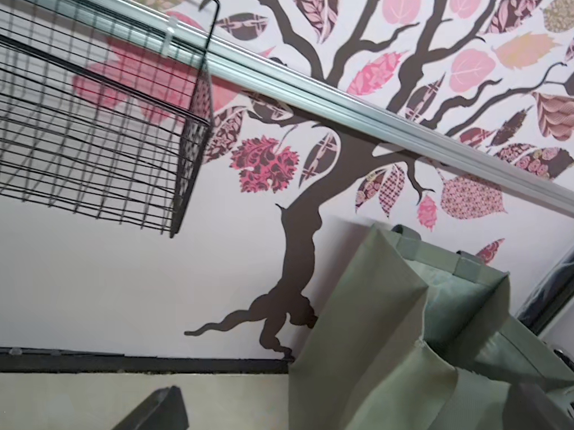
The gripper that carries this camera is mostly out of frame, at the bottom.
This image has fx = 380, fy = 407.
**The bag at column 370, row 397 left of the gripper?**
No

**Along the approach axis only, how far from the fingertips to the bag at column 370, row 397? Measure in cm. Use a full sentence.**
Depth-wise, along the approach, the bag at column 370, row 397 lies in front of the fingers by 20.6 centimetres.

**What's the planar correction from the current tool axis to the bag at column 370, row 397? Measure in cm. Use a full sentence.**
Aligning the claw with the bag at column 370, row 397 in the gripper frame takes 3.1 centimetres to the right and 27.3 centimetres down.

